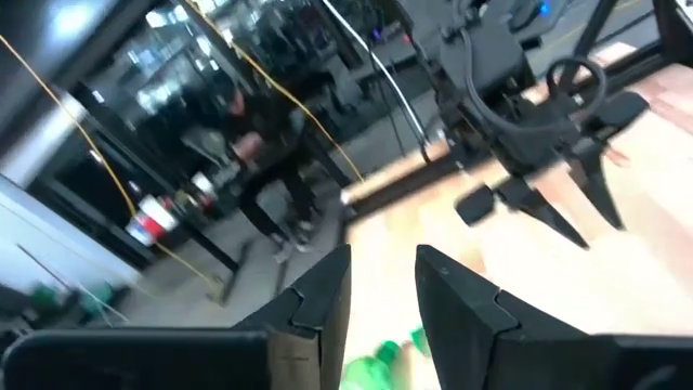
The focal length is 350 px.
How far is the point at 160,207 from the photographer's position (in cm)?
242.8

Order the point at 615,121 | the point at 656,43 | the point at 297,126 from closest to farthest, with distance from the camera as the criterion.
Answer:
the point at 615,121 → the point at 656,43 → the point at 297,126

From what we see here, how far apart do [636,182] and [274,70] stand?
3.346 meters

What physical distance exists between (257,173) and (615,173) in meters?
1.891

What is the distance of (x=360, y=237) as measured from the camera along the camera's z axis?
0.816 metres

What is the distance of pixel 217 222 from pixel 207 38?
2.021 m

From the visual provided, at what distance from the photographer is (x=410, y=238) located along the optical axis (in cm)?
70.5

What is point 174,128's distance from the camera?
362.4cm

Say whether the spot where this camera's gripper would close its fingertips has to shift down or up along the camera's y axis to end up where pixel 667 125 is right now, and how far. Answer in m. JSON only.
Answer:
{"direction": "up", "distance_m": 0.131}

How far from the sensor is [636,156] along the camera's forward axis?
52.6 centimetres

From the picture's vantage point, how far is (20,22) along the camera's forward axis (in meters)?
2.989

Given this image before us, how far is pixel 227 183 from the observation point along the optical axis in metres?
2.259

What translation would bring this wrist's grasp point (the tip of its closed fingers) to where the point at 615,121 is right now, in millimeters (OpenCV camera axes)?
(230, -88, 204)

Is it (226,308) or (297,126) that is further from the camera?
(226,308)

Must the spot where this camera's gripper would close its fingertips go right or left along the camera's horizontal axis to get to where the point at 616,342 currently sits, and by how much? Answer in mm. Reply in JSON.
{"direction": "right", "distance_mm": 17}

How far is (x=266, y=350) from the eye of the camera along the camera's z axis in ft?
0.114

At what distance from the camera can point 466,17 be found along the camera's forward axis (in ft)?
0.994

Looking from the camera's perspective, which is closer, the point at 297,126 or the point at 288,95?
the point at 297,126

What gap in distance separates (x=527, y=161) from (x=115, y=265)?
5.152 metres

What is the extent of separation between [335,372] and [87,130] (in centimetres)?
447.8

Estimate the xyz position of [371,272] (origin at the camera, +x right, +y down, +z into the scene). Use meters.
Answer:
(0.045, 0.148, 0.703)

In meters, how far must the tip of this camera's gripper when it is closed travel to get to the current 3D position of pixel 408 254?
0.584

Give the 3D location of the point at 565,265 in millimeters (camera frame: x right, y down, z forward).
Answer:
(292, 91, 470)

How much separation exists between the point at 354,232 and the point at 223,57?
2.953 meters

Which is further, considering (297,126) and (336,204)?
(336,204)

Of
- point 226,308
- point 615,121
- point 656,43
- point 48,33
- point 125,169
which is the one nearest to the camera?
point 615,121

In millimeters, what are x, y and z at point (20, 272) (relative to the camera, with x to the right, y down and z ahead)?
(-3619, 813, 3811)
